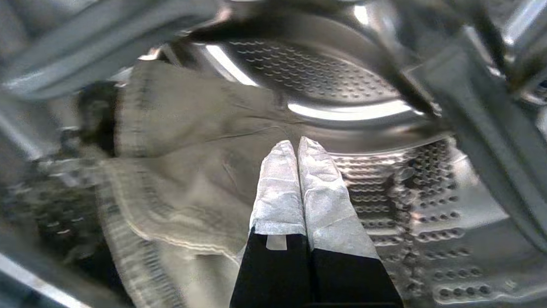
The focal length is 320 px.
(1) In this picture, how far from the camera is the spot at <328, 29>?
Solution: The picture puts the spot at <328, 29> at a depth of 41.2 centimeters.
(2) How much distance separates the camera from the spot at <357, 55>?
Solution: From where the picture was taken, the spot at <357, 55> is about 42.1 centimeters away.
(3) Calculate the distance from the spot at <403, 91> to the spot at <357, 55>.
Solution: The actual distance between the spot at <403, 91> and the spot at <357, 55> is close to 7.7 centimeters.
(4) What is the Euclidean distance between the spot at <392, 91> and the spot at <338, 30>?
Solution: From the spot at <392, 91> to the spot at <338, 30> it is 10.7 centimeters.
